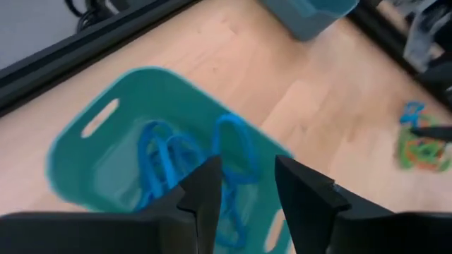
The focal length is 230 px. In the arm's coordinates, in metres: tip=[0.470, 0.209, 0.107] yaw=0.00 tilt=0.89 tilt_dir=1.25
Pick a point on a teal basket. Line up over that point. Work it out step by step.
Teal basket: at (93, 162)
Where the gripper would land: (195, 203)
Gap right in the image ≈ -0.083 m
Gap up in the image ≈ 0.022 m
Image right, in the arm's axes = (cos(yaw), sin(yaw)) = (cos(0.00), sin(0.00)) = (1.000, 0.000)
Image up, in the arm's axes = (-sin(yaw), cos(yaw)) = (0.000, 1.000)
Move = gap right × image right + gap up × image up = -0.083 × (1.000, 0.000) + 0.022 × (0.000, 1.000) = (-0.083, 0.022) m
Target = tip + move = (0.470, 0.209) + (-0.083, 0.022) = (0.387, 0.231) m
Length of the move = √((-0.083)² + 0.022²) = 0.086 m
Lined up before moving (within 0.02 m)? 0.086 ≥ 0.02, so no
